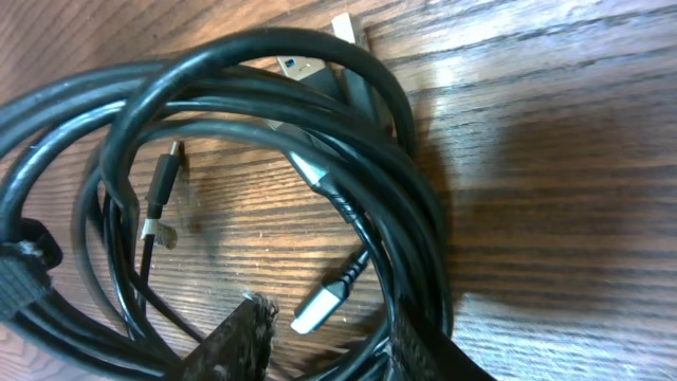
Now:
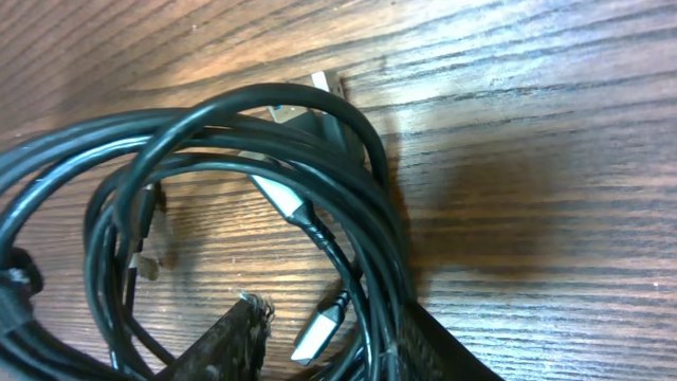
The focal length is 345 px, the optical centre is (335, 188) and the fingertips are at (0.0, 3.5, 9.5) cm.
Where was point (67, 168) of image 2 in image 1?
[60, 134]
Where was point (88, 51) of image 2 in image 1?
[110, 15]
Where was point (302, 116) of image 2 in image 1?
[319, 73]
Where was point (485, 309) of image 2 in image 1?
[548, 298]
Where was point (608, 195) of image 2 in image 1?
out of view
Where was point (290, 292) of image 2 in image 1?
[319, 270]
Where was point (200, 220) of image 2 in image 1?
[226, 192]
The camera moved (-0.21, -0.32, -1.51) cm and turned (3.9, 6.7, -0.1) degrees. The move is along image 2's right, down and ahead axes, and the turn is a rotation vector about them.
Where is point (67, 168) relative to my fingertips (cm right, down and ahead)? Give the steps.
In image 1: (60, 134)
Lens distortion: small
With the camera's turn undone = (60, 134) rotated by (-3.9, -6.7, 0.1) degrees = (-10, 153)
Shift in x = -10 − 67 = -77 px
Pixels from centre = -10 − 335 = -345 px
Depth = (focal length × move right − pixels from centre × move ahead) ÷ shift = (345 × (-0.21) − (-345) × (-1.51)) ÷ (-77) = (-72.45 − 520.95) ÷ (-77) = -593.4 ÷ (-77) = 7.7 cm
Right of the camera = (x − centre x) × depth ÷ focal length = (67 − 335) × 7.7 ÷ 345 = -6.0 cm
Down from the camera = (y − centre y) × depth ÷ focal length = (168 − 188) × 7.7 ÷ 345 = -0.4 cm
From the fingertips = (right, down, depth) − fingertips = (-6.0, -0.4, 7.7) − (0.0, 3.5, 9.5) = (-6.0, -3.9, -1.8) cm
Would the fingertips close on that exact spot? no
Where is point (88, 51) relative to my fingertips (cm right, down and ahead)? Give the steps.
In image 1: (110, 15)
Lens distortion: small
With the camera's turn undone = (110, 15) rotated by (-3.9, -6.7, 0.1) degrees = (57, 29)
Shift in x = 57 − 88 = -31 px
Pixels from centre = 57 − 335 = -278 px
Depth = (focal length × move right − pixels from centre × move ahead) ÷ shift = (345 × (-0.21) − (-278) × (-1.51)) ÷ (-31) = (-72.45 − 419.78) ÷ (-31) = -492.23 ÷ (-31) = 15.9 cm
Right of the camera ≈ -11.6 cm
Down from the camera ≈ -6.4 cm
From the fingertips = (right, down, depth) − fingertips = (-11.6, -6.4, 15.9) − (0.0, 3.5, 9.5) = (-11.6, -9.9, 6.4) cm
Would the fingertips close on that exact spot? no
